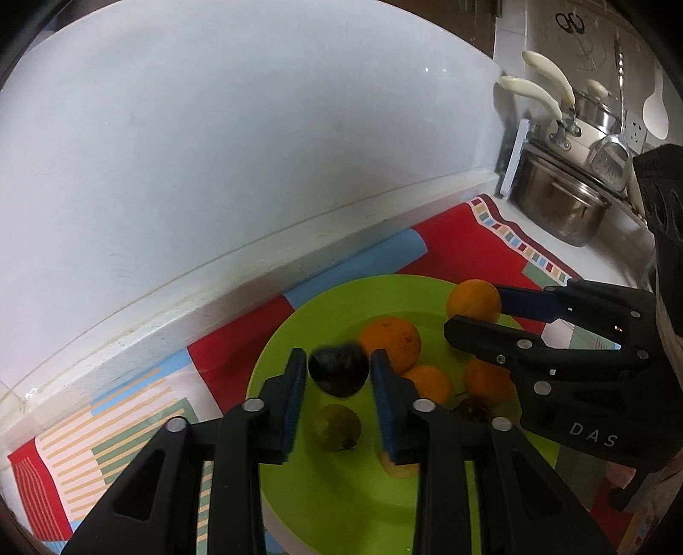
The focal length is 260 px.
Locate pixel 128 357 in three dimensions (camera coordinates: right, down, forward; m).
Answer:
(-0.148, 0.048, 0.136)

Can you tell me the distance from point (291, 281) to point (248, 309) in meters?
0.040

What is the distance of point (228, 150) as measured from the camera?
12.7 cm

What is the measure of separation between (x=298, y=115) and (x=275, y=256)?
103 mm

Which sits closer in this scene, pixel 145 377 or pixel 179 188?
pixel 179 188

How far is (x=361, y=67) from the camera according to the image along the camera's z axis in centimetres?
13.6

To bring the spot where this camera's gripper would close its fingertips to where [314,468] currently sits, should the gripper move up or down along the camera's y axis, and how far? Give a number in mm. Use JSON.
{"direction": "down", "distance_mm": 65}

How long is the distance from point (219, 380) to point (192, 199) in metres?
0.120

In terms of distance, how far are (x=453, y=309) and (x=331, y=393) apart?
0.263 feet

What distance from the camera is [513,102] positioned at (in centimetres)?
29.2

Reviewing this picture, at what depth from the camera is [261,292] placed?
0.191 meters

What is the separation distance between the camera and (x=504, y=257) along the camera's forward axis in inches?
10.81

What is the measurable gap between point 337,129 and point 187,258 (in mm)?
137

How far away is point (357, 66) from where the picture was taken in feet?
0.441

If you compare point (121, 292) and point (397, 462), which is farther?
point (121, 292)

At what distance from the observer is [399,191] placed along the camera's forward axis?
0.829ft

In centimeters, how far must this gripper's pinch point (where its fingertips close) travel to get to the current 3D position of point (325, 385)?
2.3

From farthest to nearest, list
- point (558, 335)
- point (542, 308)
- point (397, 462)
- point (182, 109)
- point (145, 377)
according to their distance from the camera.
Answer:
point (558, 335)
point (145, 377)
point (542, 308)
point (182, 109)
point (397, 462)

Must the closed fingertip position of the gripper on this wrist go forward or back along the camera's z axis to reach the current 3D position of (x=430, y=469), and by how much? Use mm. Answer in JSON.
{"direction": "back", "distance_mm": 79}

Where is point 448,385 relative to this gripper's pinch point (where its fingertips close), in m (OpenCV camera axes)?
(0.066, 0.023, 0.010)

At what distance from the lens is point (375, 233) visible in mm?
241

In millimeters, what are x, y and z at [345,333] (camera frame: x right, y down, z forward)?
(5, 31, 186)

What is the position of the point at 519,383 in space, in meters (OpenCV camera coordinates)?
(0.070, 0.036, 0.079)

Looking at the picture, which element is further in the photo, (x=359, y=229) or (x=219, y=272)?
(x=359, y=229)

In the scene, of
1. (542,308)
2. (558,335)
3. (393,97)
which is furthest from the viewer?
(558,335)

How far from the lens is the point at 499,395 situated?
12.9 cm

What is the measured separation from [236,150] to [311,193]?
0.070 m
